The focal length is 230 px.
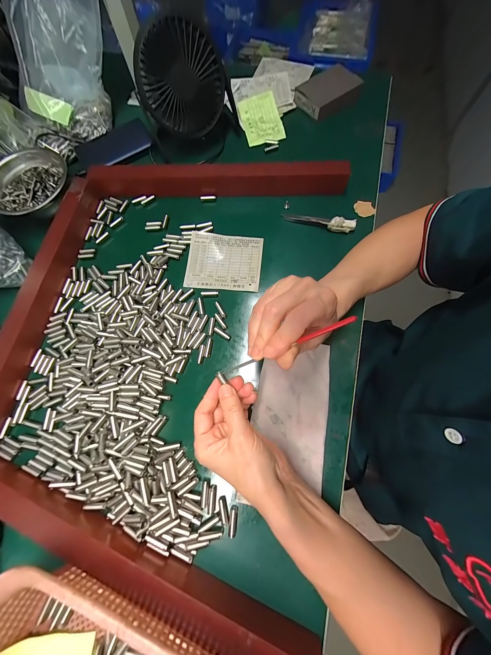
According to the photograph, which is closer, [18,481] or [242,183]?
[18,481]

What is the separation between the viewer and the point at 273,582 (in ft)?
0.795

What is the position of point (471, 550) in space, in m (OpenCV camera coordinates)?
(0.143, 0.141, 0.148)

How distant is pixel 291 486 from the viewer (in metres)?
0.213

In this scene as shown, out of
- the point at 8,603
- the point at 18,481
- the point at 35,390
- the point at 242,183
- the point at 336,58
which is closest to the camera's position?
the point at 8,603

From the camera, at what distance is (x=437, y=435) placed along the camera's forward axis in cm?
17.8

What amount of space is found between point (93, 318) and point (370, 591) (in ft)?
1.321

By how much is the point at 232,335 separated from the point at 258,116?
40.1 centimetres

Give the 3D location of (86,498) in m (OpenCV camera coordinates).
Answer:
(-0.176, 0.189, 0.260)

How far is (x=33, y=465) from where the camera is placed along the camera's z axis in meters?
0.278

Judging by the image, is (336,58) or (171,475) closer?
(171,475)

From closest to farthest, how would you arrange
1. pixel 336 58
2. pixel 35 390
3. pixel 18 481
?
pixel 18 481 → pixel 35 390 → pixel 336 58

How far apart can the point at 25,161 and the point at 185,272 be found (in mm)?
300

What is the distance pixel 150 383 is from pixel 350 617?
0.916 ft

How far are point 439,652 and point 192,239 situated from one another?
19.10 inches

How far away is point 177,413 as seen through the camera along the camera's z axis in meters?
0.293

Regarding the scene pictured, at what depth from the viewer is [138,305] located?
317 mm

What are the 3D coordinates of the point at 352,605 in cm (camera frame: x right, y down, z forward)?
(8.6, 22.2, 18.7)

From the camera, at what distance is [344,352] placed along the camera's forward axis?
29.9 cm

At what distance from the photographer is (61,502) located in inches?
10.00

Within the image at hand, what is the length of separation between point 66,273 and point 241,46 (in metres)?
1.529

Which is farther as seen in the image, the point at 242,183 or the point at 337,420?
the point at 242,183

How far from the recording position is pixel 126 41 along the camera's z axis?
1.212ft
